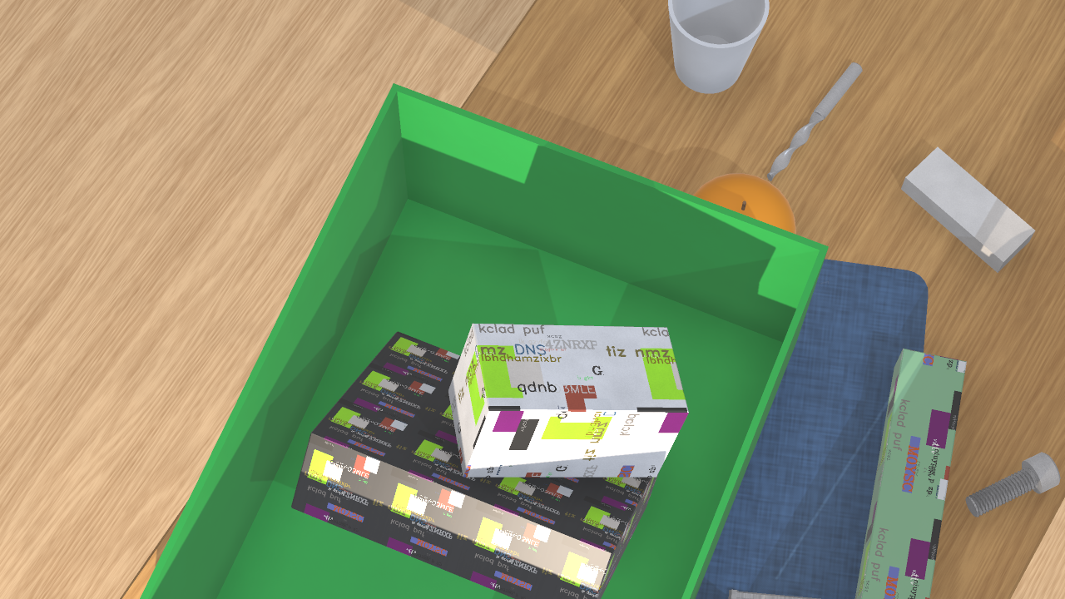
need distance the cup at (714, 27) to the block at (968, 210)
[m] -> 0.23 m
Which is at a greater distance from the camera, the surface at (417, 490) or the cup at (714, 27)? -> The cup at (714, 27)
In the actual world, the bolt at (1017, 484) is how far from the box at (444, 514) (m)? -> 0.41 m
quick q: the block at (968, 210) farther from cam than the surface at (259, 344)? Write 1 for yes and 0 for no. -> 0
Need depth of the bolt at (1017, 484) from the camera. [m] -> 1.49 m
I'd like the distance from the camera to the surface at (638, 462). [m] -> 1.38 m
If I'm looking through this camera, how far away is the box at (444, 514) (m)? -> 1.35 m
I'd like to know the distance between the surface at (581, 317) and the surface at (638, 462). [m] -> 0.20 m
